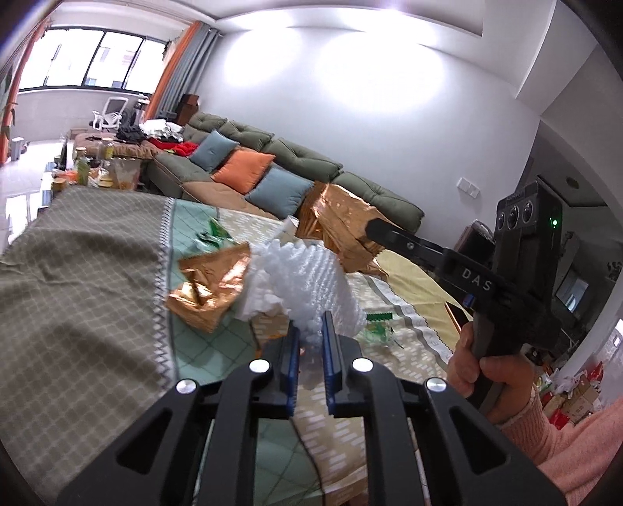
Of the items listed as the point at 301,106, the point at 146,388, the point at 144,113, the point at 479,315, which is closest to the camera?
the point at 146,388

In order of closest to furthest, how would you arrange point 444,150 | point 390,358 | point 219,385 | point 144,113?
point 219,385 < point 390,358 < point 444,150 < point 144,113

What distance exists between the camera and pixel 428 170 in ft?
4.987

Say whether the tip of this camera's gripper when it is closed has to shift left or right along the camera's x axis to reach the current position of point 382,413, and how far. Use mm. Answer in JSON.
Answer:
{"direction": "right", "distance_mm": 19}

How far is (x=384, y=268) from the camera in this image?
0.548 metres

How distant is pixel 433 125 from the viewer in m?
1.433

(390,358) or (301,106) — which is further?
(301,106)

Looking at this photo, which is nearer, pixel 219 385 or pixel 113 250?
pixel 219 385

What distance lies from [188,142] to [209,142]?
0.475 meters

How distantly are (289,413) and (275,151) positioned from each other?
2.012 m

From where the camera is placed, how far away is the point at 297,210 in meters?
1.587

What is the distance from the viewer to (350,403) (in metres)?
0.064

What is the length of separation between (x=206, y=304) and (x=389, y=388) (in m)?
0.169

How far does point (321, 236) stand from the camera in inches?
7.73

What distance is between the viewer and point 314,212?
0.197 m

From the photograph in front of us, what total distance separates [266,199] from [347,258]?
147.6cm

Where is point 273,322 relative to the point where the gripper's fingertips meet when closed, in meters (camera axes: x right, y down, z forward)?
(-0.040, 0.030, 0.109)

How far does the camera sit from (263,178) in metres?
1.733

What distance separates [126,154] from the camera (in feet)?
4.687

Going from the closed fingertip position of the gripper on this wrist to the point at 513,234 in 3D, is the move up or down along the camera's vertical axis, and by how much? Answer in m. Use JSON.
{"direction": "up", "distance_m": 0.055}

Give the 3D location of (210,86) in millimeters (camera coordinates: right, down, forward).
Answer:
(-1389, -2355, 2422)

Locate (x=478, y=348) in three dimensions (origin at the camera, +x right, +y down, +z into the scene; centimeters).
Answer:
(12.5, 6.7, 14.0)

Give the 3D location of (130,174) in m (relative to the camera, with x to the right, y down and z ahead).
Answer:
(-0.799, -0.373, 0.775)

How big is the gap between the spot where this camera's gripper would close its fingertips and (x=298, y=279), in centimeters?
2.5

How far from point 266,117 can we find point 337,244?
2.422 m

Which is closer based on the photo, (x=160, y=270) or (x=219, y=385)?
(x=219, y=385)

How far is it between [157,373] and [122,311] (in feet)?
0.206
